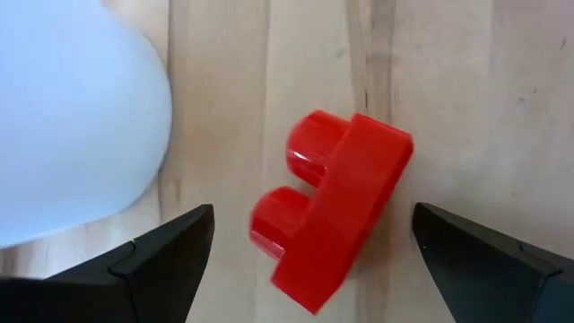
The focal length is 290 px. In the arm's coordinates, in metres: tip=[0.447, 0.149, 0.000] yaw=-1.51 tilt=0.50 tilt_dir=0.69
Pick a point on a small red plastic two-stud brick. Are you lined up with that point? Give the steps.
Small red plastic two-stud brick: pixel (347, 156)
Where the gripper would land: (316, 214)
Gap right in the picture ≈ 0.014 m
Gap up in the picture ≈ 0.020 m
Picture right, in the arm's axes = (cos(yaw), sin(yaw)) = (cos(-1.51), sin(-1.51)) = (0.061, -0.998)
Picture up, in the arm's axes = (-sin(yaw), cos(yaw)) = (0.998, 0.061)
Move = gap right * picture right + gap up * picture up = 0.014 * (0.061, -0.998) + 0.020 * (0.998, 0.061) = (0.021, -0.013) m
Goal = tip + move = (0.447, 0.149) + (0.021, -0.013) = (0.468, 0.136) m
Distance to move = sqrt(0.021^2 + (-0.013)^2) = 0.025 m
Lined up (within 0.02 m)? 0.025 >= 0.02, so no
